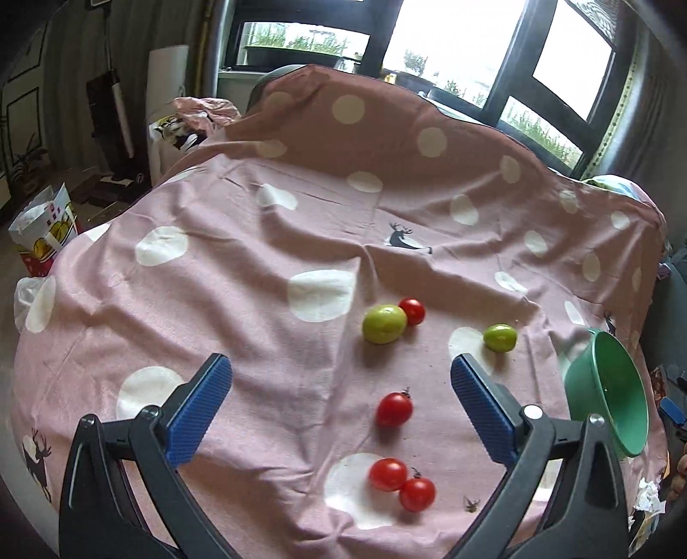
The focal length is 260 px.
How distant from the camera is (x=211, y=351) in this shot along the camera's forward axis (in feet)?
0.643

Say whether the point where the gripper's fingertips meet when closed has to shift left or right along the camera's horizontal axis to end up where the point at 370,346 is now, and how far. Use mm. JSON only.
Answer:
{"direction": "right", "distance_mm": 25}

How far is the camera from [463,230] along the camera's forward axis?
0.433 m

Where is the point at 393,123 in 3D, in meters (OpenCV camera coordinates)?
(0.101, -0.326, 0.469)

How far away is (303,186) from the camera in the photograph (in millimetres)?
409

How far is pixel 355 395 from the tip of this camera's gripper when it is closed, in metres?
0.097

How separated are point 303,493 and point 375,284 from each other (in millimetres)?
218

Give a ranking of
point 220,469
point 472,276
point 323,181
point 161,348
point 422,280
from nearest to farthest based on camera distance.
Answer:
point 220,469, point 161,348, point 422,280, point 472,276, point 323,181

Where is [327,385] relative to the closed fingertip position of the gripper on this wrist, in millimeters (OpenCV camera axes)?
(-11, 39, 45)

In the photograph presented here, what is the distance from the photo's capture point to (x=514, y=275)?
40.1cm

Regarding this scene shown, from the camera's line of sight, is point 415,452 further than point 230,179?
No

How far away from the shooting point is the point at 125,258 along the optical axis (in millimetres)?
219

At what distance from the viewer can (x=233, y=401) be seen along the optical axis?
17.4 centimetres

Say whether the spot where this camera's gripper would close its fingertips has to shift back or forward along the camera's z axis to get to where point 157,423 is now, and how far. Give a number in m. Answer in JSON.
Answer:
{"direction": "back", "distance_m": 0.075}

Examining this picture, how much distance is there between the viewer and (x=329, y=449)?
0.167 metres

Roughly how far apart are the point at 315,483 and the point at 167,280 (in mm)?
225

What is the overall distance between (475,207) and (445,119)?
0.679ft

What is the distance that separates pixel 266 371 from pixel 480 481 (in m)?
0.216

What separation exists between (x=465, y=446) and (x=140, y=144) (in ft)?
4.694

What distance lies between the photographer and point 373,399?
207 millimetres

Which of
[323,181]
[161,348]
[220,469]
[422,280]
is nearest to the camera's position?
[220,469]

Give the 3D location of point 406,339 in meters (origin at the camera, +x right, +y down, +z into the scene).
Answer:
(0.064, 0.059, 0.261)

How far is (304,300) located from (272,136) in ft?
1.337

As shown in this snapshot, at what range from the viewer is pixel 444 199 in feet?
1.477

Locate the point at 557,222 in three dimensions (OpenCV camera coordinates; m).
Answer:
(0.517, -0.144, 0.472)

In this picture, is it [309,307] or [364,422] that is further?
[309,307]

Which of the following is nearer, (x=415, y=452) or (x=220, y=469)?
(x=220, y=469)
